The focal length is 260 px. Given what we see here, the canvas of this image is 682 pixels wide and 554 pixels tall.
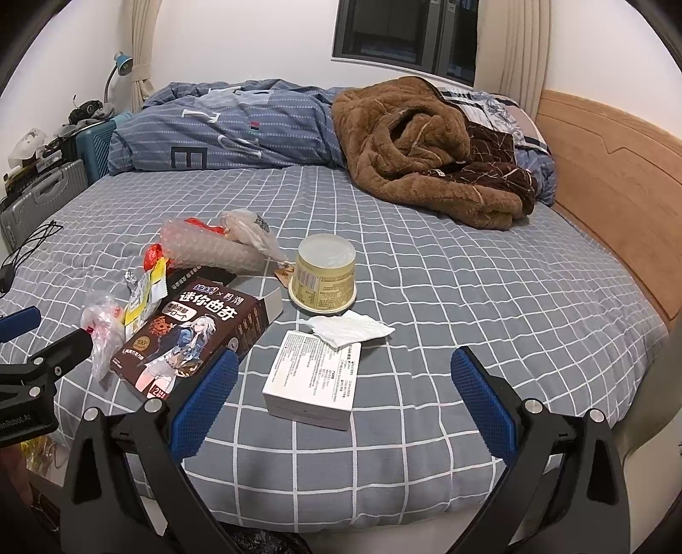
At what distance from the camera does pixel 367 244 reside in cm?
45.0

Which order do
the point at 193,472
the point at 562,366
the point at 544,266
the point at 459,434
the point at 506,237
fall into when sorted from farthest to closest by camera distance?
the point at 506,237 > the point at 544,266 > the point at 562,366 > the point at 459,434 > the point at 193,472

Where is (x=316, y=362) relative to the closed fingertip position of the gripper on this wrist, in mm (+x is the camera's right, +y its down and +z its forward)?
(-26, 33, 79)

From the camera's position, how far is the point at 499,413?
0.214 feet

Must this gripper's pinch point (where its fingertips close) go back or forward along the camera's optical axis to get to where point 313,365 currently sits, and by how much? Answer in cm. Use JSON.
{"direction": "forward", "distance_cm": 7.6}

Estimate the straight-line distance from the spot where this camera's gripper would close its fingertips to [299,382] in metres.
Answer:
0.084

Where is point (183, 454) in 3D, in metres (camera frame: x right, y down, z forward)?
(-0.049, 0.053, 0.054)

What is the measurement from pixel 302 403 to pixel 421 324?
0.192 meters

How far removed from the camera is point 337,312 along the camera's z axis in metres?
0.311

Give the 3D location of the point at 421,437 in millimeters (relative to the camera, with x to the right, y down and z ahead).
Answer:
(68, 146, 202)

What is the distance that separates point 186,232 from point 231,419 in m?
0.207

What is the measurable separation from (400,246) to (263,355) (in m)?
0.308

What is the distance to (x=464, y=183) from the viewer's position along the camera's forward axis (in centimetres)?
56.9

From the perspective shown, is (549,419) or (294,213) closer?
(549,419)

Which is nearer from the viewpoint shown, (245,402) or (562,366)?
(245,402)

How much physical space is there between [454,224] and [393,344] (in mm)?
398

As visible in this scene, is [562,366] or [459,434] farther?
[562,366]

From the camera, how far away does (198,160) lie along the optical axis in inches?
28.67

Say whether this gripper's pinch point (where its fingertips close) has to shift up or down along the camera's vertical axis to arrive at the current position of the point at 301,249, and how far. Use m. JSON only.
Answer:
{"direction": "up", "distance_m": 0.068}

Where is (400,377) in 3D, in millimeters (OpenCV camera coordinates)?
(54, 100, 248)

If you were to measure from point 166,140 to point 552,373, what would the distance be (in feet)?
3.870

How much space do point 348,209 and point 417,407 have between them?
0.454 metres

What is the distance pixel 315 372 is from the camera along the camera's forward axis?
20.0 centimetres

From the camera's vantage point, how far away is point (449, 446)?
0.197 metres

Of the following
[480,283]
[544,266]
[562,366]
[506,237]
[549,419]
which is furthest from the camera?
[506,237]

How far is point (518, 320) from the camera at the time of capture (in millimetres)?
339

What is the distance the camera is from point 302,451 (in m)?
0.178
